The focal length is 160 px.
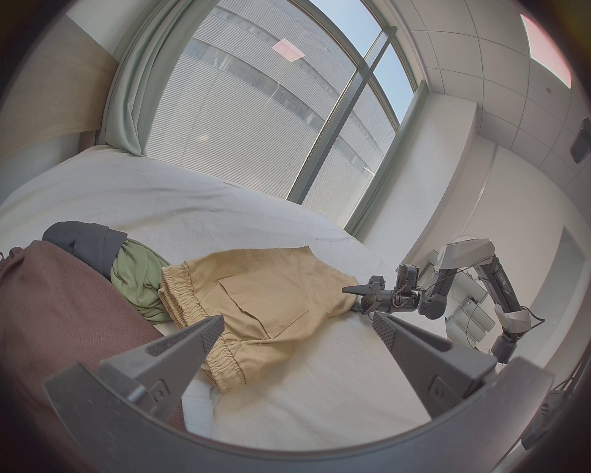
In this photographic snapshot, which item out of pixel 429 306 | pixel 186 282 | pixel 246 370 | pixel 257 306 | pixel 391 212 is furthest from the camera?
pixel 391 212

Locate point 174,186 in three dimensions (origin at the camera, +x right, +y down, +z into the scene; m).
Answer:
(-0.464, -0.193, 0.505)

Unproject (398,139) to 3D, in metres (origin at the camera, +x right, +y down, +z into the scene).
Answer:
(1.358, -1.284, 1.679)

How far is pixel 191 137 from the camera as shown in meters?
0.858

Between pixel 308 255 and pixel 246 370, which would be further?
pixel 308 255

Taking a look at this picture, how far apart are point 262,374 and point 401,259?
213.6 cm

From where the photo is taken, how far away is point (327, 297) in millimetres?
348

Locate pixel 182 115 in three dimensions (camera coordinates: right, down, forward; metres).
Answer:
(-0.736, -0.793, 0.743)

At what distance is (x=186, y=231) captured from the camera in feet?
1.111

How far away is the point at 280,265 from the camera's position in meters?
0.383

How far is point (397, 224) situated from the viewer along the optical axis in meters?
1.836

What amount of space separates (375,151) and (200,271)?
2.261 metres

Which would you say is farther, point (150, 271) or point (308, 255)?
point (308, 255)

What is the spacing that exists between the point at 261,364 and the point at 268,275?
0.187 metres

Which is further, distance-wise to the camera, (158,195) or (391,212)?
(391,212)

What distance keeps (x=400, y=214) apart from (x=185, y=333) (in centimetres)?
227.1

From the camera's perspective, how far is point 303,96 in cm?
108.3

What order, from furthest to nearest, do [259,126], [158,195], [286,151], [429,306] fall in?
[286,151], [259,126], [158,195], [429,306]

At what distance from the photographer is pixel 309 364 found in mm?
212

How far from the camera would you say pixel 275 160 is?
4.296 feet

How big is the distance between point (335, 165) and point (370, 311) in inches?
61.96

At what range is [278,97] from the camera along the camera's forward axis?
3.283 feet

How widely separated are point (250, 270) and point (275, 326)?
5.23 inches
